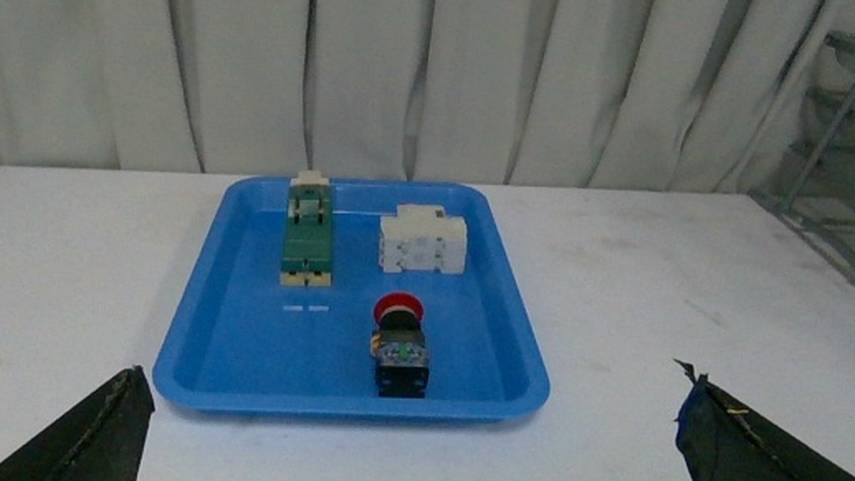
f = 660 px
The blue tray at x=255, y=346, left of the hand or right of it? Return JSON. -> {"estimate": "left"}
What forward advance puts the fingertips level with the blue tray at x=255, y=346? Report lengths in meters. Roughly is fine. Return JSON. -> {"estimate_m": 0.32}
